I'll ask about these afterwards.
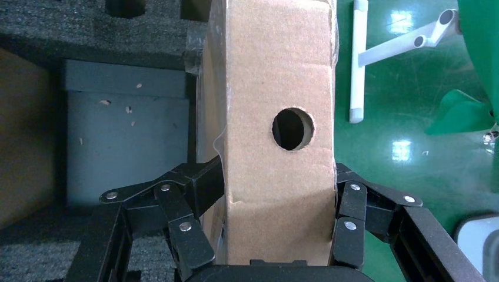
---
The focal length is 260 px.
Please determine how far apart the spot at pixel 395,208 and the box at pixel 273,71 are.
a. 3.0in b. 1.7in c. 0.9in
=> a.
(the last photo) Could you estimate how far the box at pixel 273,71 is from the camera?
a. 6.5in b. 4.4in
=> b.
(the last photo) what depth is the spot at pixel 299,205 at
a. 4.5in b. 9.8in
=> a.
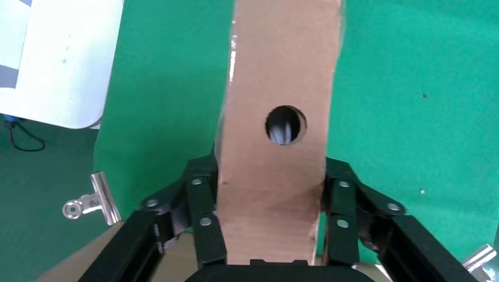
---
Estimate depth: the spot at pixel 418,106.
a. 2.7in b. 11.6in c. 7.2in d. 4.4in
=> b.
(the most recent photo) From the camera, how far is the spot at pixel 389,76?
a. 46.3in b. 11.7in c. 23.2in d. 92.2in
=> b.
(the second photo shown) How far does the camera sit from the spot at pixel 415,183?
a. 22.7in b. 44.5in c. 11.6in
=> c.
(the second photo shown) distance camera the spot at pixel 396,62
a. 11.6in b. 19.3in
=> a.
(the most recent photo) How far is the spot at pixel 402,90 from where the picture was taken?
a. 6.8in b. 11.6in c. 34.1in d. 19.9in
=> b.
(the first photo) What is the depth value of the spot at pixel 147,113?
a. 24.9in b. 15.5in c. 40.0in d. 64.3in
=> b.
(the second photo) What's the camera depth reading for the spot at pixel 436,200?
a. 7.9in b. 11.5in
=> b.
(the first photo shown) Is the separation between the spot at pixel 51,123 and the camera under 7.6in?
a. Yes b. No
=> b.
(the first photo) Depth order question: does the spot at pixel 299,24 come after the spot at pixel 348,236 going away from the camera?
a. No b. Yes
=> b.
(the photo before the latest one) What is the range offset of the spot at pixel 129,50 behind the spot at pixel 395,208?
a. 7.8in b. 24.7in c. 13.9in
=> a.
